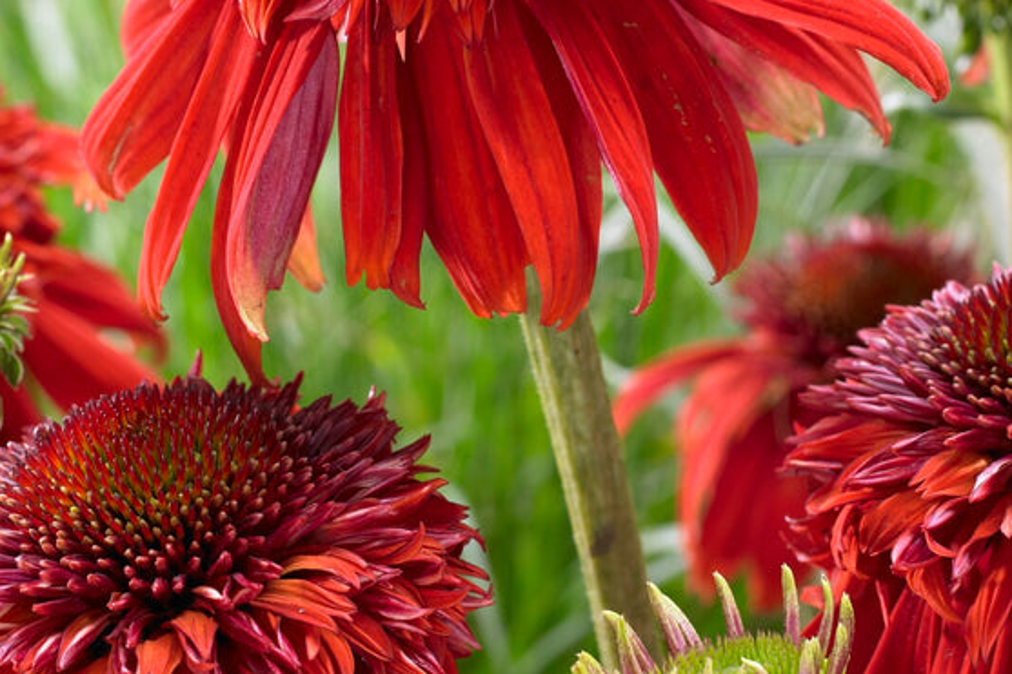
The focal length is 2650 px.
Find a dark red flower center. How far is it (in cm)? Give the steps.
Position in the image: (160, 498)
Endpoints: (22, 538), (306, 451)
Apparent size = √((306 - 22)² + (538 - 451)²) = 297 px
True size ≈ 3.0 cm
Depth = focal length × true size / apparent size = 2650 × 3.0 / 297 = 26.8 cm
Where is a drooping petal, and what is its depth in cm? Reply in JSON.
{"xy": [598, 97], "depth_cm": 26.8}
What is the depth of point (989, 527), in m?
0.26
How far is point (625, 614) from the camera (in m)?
0.29
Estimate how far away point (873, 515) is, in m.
0.27
